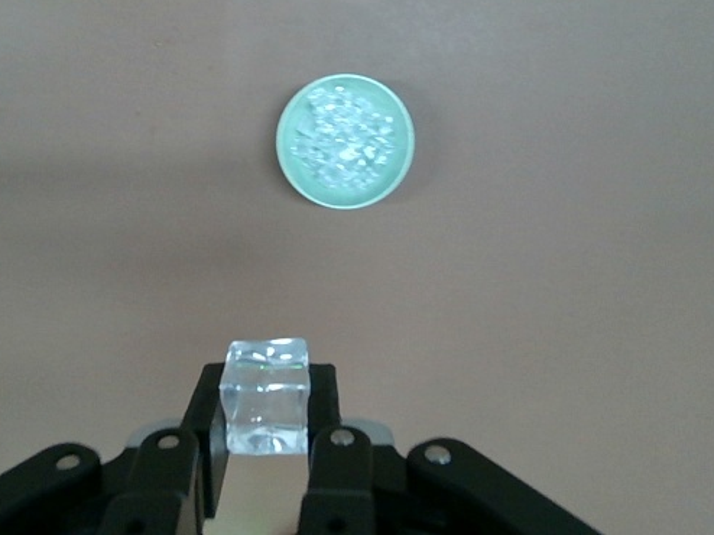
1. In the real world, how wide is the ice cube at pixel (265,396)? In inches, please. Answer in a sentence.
The ice cube at pixel (265,396) is roughly 0.9 in across.
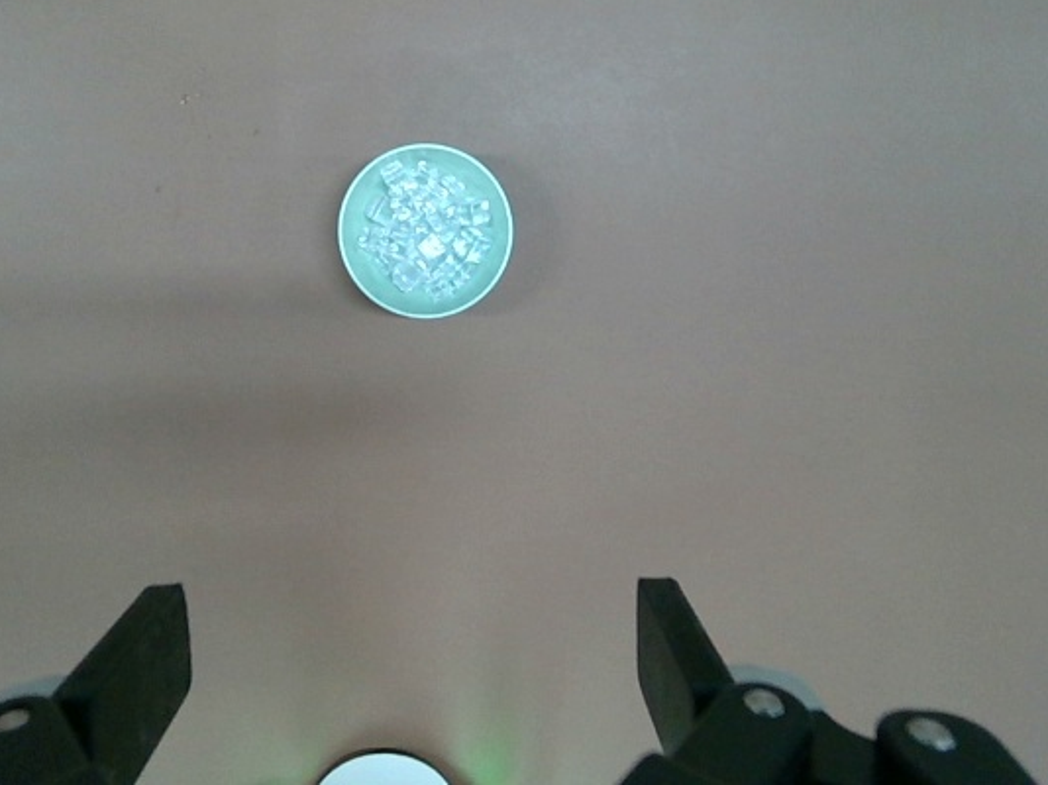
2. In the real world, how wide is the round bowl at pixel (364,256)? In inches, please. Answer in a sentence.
The round bowl at pixel (364,256) is roughly 5.4 in across.
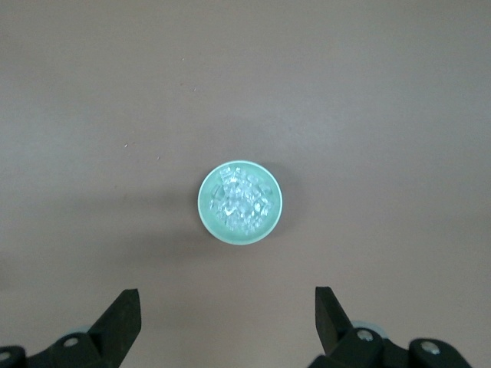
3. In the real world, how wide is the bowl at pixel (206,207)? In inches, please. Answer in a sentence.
The bowl at pixel (206,207) is roughly 5.4 in across.
